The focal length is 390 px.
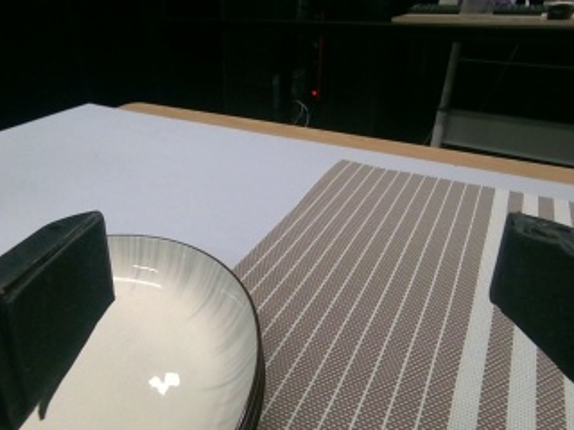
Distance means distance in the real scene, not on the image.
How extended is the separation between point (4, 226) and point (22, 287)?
32.9 cm

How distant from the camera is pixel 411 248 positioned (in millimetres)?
289

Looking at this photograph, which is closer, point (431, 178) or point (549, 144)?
point (431, 178)

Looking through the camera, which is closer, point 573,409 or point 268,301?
point 573,409

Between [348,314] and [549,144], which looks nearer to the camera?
[348,314]

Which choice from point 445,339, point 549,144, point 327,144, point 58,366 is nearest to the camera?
point 58,366

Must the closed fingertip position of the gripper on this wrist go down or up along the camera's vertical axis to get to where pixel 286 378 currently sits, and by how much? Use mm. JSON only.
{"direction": "down", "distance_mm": 77}

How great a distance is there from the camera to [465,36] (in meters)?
1.018

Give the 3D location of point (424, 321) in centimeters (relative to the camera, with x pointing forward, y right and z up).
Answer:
(22.9, 7.9, -6.2)

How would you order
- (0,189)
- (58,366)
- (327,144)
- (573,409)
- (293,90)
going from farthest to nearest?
(293,90)
(327,144)
(0,189)
(573,409)
(58,366)

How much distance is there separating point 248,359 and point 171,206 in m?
0.217

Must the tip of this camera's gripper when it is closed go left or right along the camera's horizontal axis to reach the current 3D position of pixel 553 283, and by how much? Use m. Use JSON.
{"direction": "right", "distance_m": 0.046}

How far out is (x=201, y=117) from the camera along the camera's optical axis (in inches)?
24.91

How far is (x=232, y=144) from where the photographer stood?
48.0cm

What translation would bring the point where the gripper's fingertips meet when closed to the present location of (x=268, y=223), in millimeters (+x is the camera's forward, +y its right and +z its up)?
(211, -19, 0)

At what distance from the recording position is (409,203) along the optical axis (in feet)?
1.133

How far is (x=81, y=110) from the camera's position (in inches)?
23.83

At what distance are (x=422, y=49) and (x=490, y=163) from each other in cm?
131.1

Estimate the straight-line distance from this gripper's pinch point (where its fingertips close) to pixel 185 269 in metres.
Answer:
0.123

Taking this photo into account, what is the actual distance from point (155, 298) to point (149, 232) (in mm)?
105

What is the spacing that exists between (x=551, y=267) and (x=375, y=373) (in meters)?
0.144

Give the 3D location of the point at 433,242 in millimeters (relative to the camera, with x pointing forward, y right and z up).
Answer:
(295, 108, -21)

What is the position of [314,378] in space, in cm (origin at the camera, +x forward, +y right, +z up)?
(19.8, 1.4, -8.3)

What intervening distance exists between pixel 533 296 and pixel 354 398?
5.22 inches

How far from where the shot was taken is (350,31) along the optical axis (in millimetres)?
1142

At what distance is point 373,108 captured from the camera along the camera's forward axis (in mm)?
1620

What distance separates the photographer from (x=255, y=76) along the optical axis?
161.5cm
